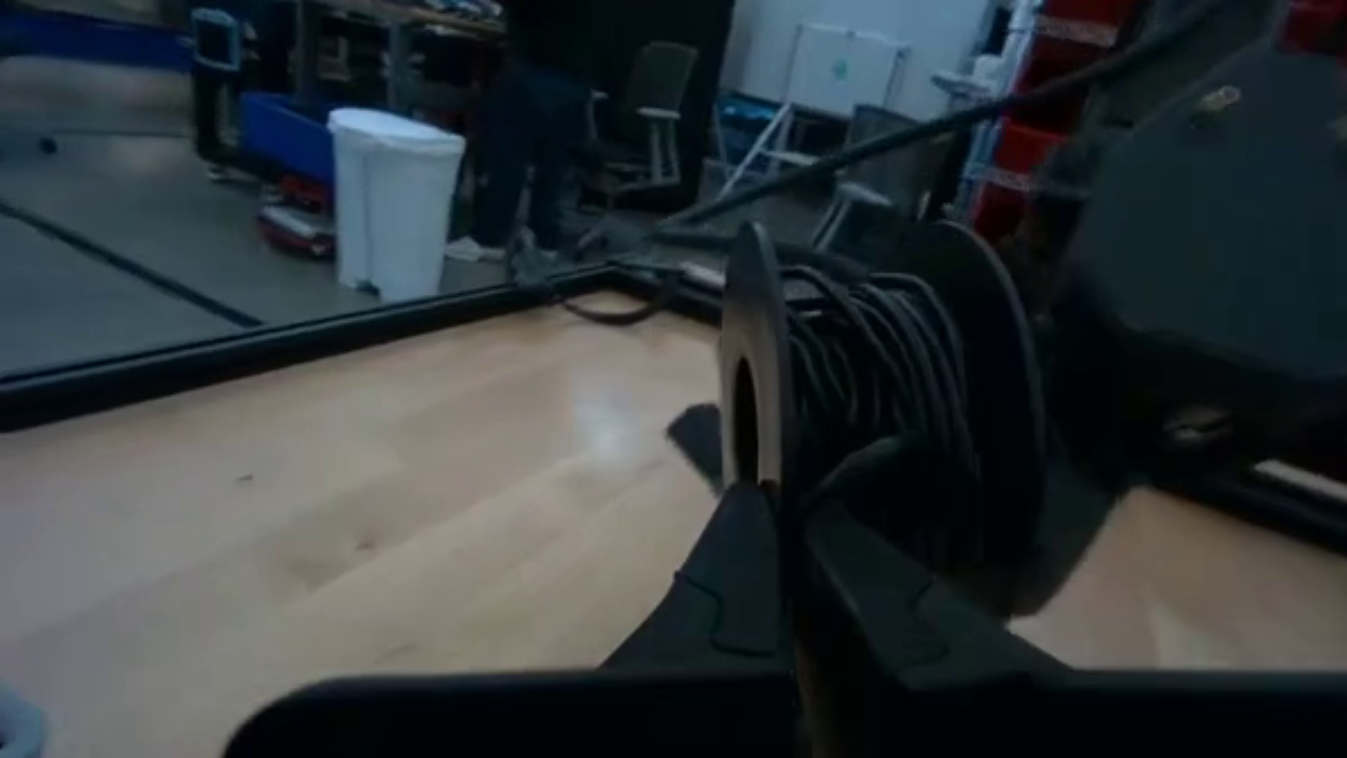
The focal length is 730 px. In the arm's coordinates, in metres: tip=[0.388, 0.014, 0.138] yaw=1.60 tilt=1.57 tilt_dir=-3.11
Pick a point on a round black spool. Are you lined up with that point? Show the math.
Round black spool: at (869, 413)
Spot straight below the gripper: (794, 525)
Gap right in the picture ≈ 0.008 m
Gap up in the picture ≈ 0.011 m
Picture right, in the arm's axes = (cos(yaw), sin(yaw)) = (cos(1.60), sin(1.60)) = (-0.029, 1.000)
Picture up, in the arm's axes = (-sin(yaw), cos(yaw)) = (-1.000, -0.029)
Move = gap right × picture right + gap up × picture up = 0.008 × (-0.029, 1.000) + 0.011 × (-1.000, -0.029) = (-0.011, 0.008) m
Goal = tip + move = (0.388, 0.014) + (-0.011, 0.008) = (0.377, 0.022) m
Distance to move = √((-0.011)² + 0.008²) = 0.014 m
Lined up (within 0.02 m)? 0.014 < 0.02, so yes
